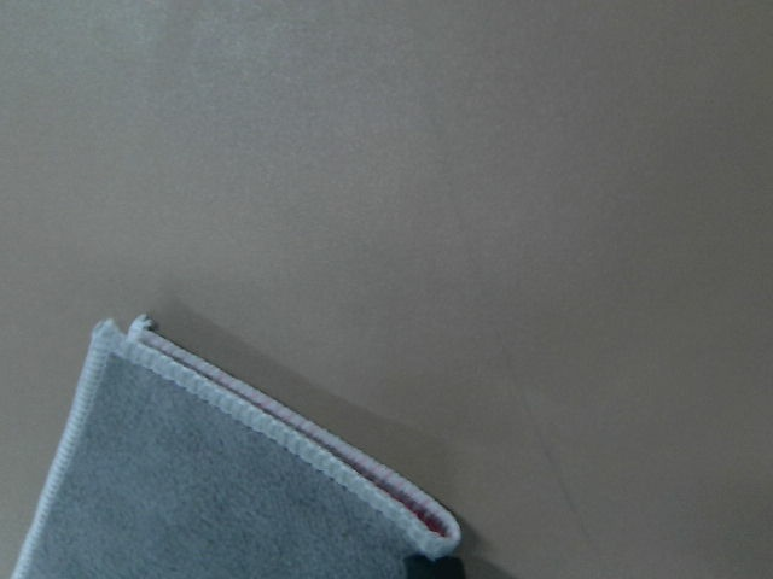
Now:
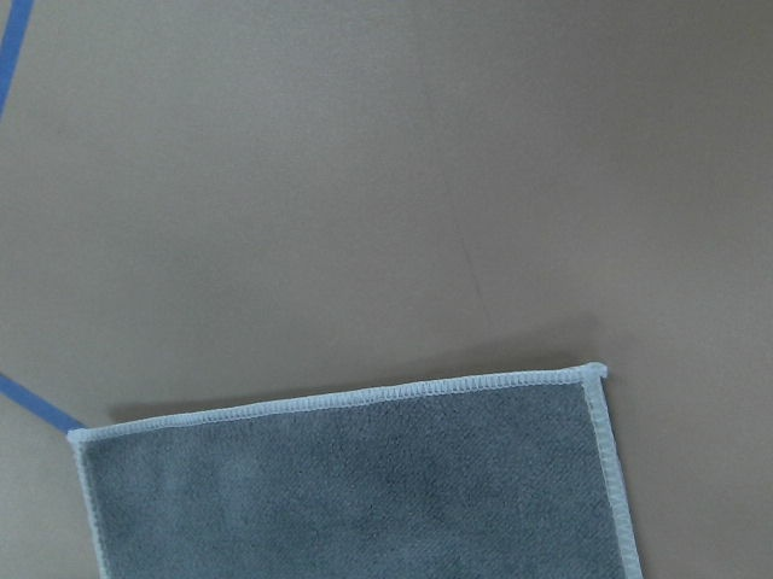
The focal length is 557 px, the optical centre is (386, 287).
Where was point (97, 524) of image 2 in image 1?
out of view
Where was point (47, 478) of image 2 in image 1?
out of view
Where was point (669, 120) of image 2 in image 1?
out of view
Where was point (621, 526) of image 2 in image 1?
out of view
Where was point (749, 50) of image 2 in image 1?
out of view
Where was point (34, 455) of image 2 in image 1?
out of view
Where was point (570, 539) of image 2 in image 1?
out of view
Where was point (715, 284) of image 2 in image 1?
out of view
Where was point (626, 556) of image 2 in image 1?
out of view
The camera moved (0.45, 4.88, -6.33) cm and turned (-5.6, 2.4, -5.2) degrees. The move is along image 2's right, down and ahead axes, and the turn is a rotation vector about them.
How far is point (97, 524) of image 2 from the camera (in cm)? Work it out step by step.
In image 1: out of view, so can't triangulate
Estimated depth ≈ 28.3 cm
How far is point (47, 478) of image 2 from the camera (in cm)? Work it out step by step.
In image 1: out of view, so can't triangulate
Estimated depth ≈ 28.7 cm
